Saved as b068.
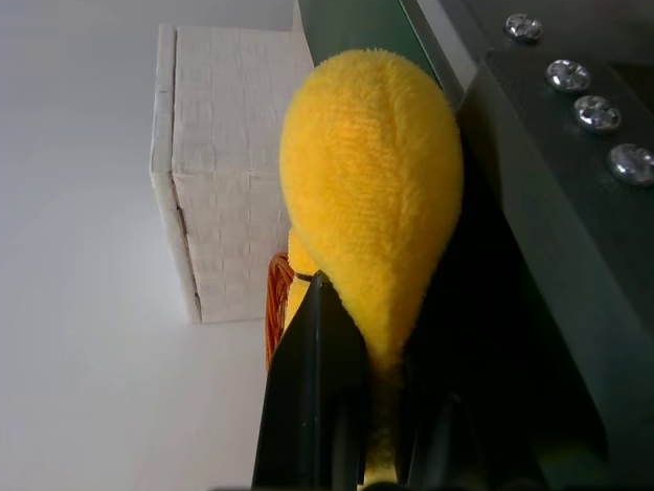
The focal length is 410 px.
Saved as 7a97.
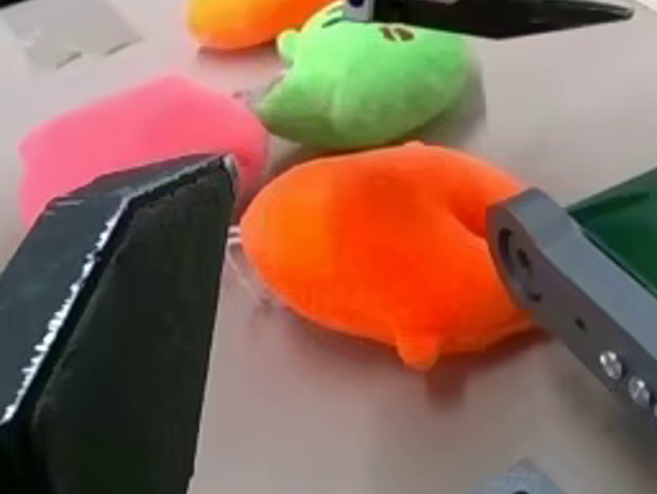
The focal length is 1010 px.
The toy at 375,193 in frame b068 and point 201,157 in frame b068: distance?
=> 32.1 centimetres
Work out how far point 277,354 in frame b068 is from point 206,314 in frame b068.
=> 50.6 centimetres
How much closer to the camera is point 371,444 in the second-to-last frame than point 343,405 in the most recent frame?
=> 25.7 centimetres
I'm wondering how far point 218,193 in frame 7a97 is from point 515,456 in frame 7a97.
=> 22.1 centimetres
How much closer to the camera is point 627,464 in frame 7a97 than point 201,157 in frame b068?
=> 7.1 centimetres
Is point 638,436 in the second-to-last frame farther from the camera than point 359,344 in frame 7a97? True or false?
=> false
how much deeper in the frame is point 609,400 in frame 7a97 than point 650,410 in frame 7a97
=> 6.1 centimetres
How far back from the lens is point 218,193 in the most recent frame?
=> 9.7 centimetres
